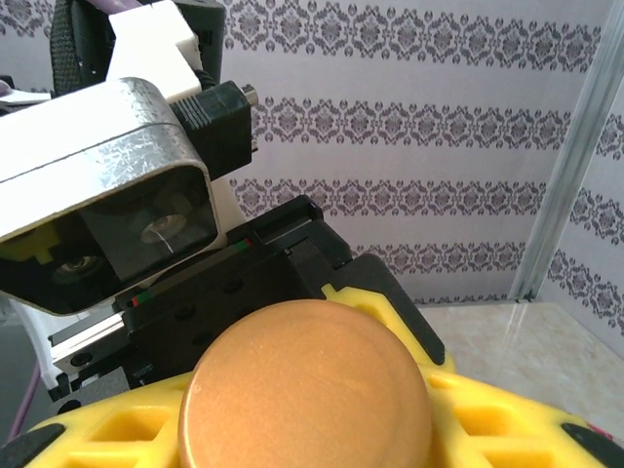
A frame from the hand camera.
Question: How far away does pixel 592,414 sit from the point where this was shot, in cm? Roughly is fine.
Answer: 54 cm, roughly.

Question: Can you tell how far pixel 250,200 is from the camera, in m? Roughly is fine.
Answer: Pixel 250,200 sits about 0.66 m away.

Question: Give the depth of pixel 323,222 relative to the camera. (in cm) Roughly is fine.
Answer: Approximately 14 cm.

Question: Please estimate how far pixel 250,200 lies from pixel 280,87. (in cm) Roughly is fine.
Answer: It's about 19 cm.

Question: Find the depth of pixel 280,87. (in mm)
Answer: It's roughly 589 mm from the lens.

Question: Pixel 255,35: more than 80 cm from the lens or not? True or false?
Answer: False.

